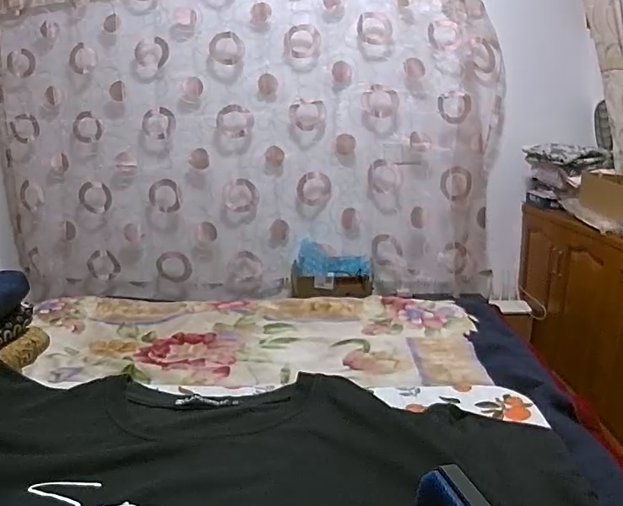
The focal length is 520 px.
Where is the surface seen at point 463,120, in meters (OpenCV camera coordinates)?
(0.659, -0.568, 2.185)

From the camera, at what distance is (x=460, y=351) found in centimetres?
128.6

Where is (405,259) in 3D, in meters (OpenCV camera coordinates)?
(0.405, 0.020, 2.295)

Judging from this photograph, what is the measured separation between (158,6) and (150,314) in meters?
1.409

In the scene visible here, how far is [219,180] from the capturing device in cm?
224.9

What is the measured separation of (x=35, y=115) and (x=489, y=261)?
2115 millimetres

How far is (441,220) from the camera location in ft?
7.416

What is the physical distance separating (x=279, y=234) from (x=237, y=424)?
1.874m

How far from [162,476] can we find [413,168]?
79.53 inches

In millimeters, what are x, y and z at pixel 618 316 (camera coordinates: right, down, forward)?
(1020, 163, 1555)

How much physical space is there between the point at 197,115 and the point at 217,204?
390 millimetres

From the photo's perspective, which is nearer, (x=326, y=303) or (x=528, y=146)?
(x=326, y=303)

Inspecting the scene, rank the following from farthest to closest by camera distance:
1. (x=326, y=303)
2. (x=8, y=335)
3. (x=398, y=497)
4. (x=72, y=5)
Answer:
1. (x=72, y=5)
2. (x=326, y=303)
3. (x=8, y=335)
4. (x=398, y=497)

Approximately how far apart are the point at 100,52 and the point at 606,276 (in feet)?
7.095

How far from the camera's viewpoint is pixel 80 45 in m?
2.113

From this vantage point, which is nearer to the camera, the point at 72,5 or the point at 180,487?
the point at 180,487

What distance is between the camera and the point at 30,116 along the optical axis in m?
2.161

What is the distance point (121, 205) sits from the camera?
7.388ft

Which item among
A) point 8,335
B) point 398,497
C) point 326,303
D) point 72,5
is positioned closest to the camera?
point 398,497

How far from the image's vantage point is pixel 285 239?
2299 millimetres

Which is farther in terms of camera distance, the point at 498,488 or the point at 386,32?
the point at 386,32

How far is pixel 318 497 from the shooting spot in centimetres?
34.7

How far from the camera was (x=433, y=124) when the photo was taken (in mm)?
2198
